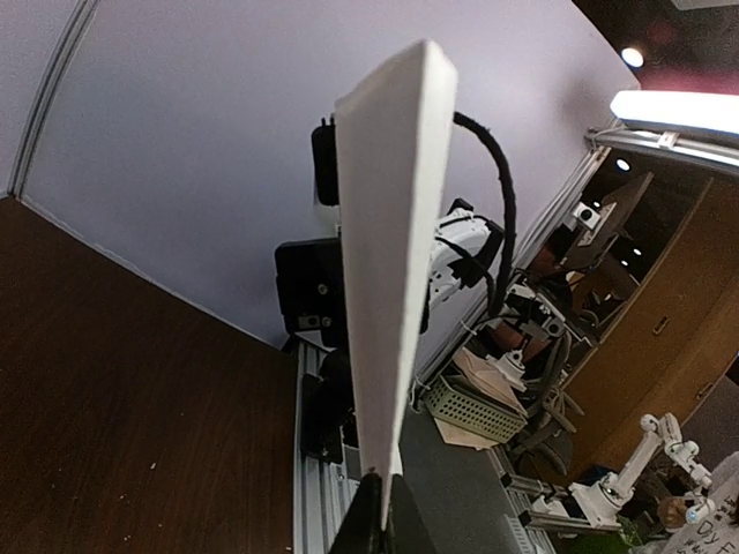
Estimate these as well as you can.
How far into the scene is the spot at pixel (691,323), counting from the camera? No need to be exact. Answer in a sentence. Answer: It's 205cm away.
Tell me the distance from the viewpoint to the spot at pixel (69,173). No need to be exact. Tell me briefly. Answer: 58cm.
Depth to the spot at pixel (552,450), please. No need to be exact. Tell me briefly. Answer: Approximately 186cm.
